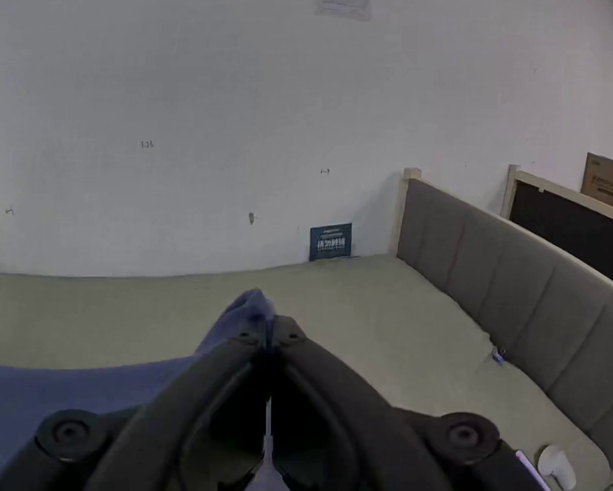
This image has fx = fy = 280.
[INFO] the spot at pixel column 244, row 96 range from camera: 79.9 cm
[INFO] front-most of the spot at pixel column 303, row 24, the spot at pixel column 191, row 264: the spot at pixel column 303, row 24
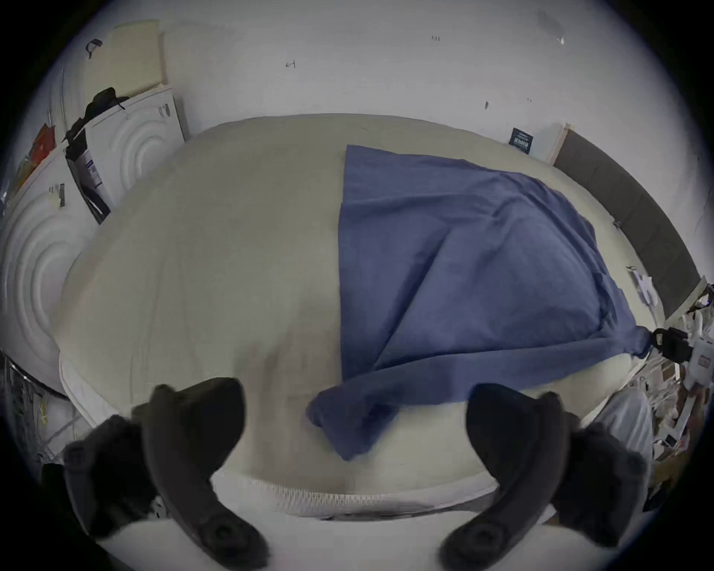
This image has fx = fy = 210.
[INFO] the spot at pixel column 354, row 271 range from camera: 20.4 cm
[INFO] front-most of the spot at pixel column 228, row 216, the spot at pixel column 334, row 336: the spot at pixel column 334, row 336
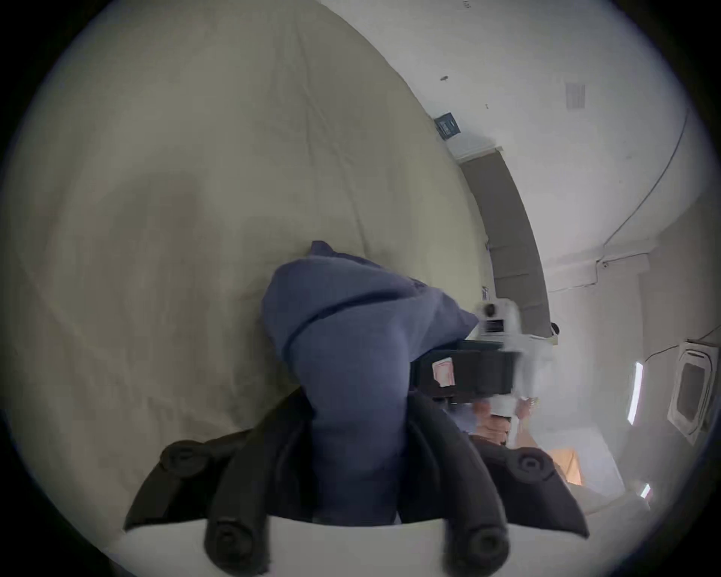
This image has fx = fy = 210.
[INFO] the spot at pixel column 495, row 218 range from camera: 97.2 cm
[INFO] front-most of the spot at pixel column 460, row 286, the spot at pixel column 533, row 330: the spot at pixel column 460, row 286
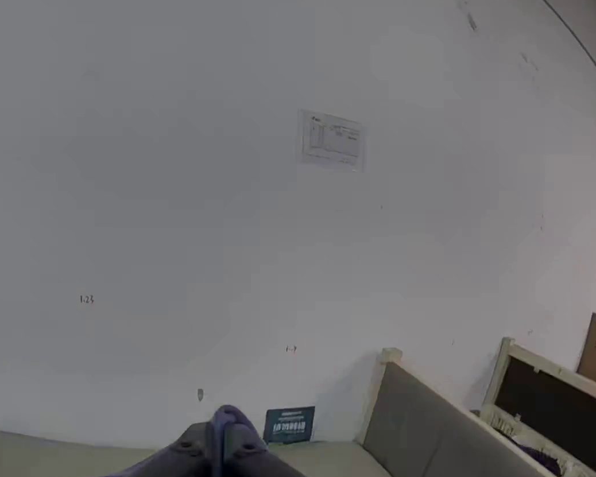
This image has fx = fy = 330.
[INFO] the spot at pixel column 144, row 94 range from camera: 77.3 cm
[INFO] front-most of the spot at pixel column 286, row 398, the spot at pixel column 112, row 277: the spot at pixel column 112, row 277
